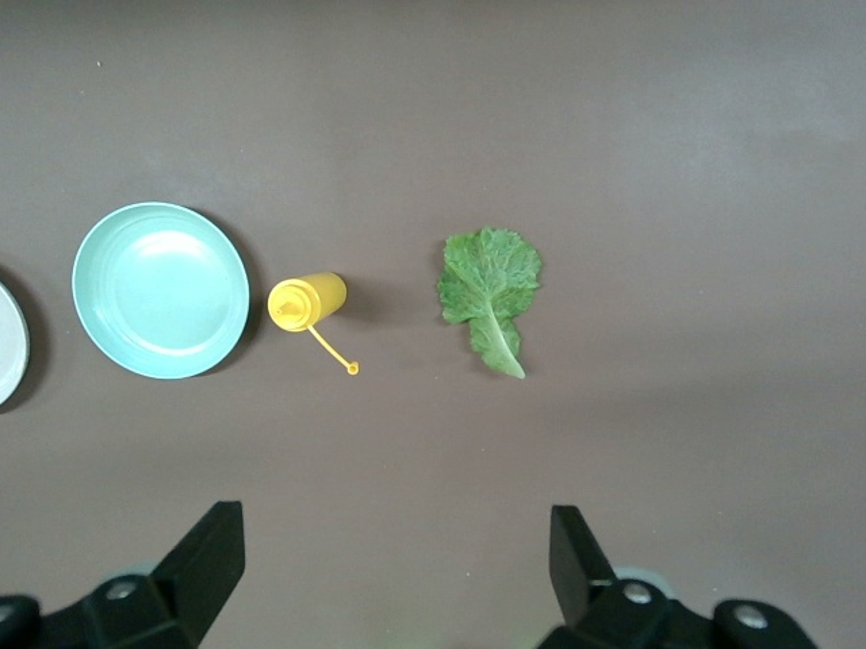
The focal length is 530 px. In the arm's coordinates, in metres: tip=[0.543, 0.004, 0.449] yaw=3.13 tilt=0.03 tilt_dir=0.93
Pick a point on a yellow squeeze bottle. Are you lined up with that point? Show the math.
Yellow squeeze bottle: pixel (299, 303)
Spot straight below the gripper: (430, 323)
Gap right in the picture ≈ -0.111 m
Gap up in the picture ≈ 0.039 m
Picture right, in the arm's axes = (cos(yaw), sin(yaw)) = (cos(3.13), sin(3.13)) = (-1.000, 0.012)
Picture up, in the arm's axes = (-sin(yaw), cos(yaw)) = (-0.012, -1.000)
Move = gap right × picture right + gap up × picture up = -0.111 × (-1.000, 0.012) + 0.039 × (-0.012, -1.000) = (0.111, -0.040) m
New position = tip + move = (0.543, 0.004) + (0.111, -0.040) = (0.654, -0.036) m
Distance to move = √(0.111² + (-0.040)²) = 0.118 m
Lined up (within 0.02 m)? 0.118 ≥ 0.02, so no
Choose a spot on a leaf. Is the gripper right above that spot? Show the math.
Leaf: pixel (489, 283)
Spot straight below the gripper: (430, 323)
Gap right in the picture ≈ 0.065 m
Gap up in the picture ≈ 0.048 m
Picture right, in the arm's axes = (cos(yaw), sin(yaw)) = (cos(3.13), sin(3.13)) = (-1.000, 0.012)
Picture up, in the arm's axes = (-sin(yaw), cos(yaw)) = (-0.012, -1.000)
Move = gap right × picture right + gap up × picture up = 0.065 × (-1.000, 0.012) + 0.048 × (-0.012, -1.000) = (-0.066, -0.047) m
New position = tip + move = (0.543, 0.004) + (-0.066, -0.047) = (0.477, -0.043) m
Distance to move = √((-0.066)² + (-0.047)²) = 0.081 m
Lined up (within 0.02 m)? 0.081 ≥ 0.02, so no
